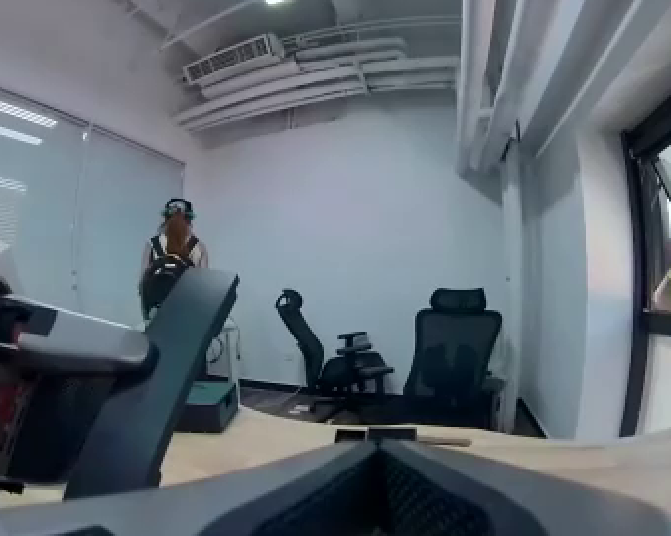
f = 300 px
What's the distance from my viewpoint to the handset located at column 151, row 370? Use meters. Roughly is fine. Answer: Depth: 0.16 meters.
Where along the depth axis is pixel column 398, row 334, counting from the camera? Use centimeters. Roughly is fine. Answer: 235 centimeters or so.
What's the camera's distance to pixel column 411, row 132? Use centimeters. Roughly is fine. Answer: I'd estimate 242 centimeters.
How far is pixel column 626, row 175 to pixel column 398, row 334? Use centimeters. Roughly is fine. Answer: Somewhere around 187 centimeters.
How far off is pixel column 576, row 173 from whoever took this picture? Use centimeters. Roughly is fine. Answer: I'd say 111 centimeters.
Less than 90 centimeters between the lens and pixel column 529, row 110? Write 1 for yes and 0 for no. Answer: 0
